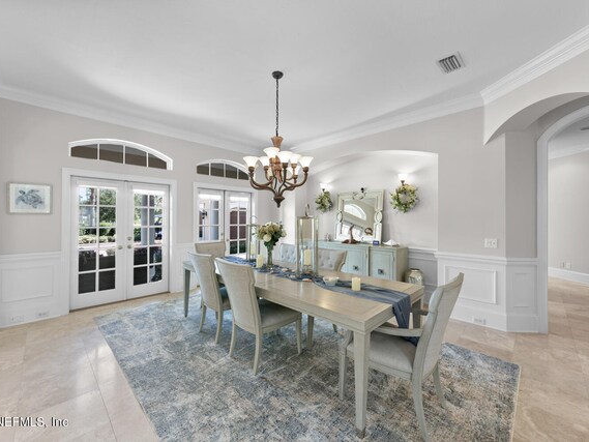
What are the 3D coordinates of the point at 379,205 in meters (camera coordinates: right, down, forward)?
(1.55, -0.29, 4.92)

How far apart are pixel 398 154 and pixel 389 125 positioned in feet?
2.39

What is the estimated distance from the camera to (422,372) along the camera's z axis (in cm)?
168

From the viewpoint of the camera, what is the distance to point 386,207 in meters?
4.91

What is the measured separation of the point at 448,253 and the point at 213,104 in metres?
3.78

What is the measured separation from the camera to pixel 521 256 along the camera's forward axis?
129 inches

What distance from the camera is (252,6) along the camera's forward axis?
1.91 m

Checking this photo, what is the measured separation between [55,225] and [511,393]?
5203 millimetres

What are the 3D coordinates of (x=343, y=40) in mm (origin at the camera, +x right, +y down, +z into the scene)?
(420, -1582, 2321)

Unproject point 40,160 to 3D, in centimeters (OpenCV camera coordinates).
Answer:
(-328, -78, 323)

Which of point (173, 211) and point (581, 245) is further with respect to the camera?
point (581, 245)

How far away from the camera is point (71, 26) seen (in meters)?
2.06

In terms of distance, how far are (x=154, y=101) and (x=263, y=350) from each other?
341cm

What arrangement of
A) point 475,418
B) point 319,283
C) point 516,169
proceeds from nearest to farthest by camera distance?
point 475,418
point 319,283
point 516,169

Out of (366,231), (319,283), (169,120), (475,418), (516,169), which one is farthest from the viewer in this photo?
(366,231)

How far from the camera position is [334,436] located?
1.64 m

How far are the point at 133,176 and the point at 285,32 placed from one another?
10.5 feet

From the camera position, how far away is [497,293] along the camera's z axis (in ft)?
10.9

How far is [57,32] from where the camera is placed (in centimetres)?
212

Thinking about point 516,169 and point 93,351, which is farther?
point 516,169

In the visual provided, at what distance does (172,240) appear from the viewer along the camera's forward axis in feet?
14.6

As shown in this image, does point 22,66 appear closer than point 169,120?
Yes

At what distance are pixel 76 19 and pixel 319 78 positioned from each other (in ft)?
7.19
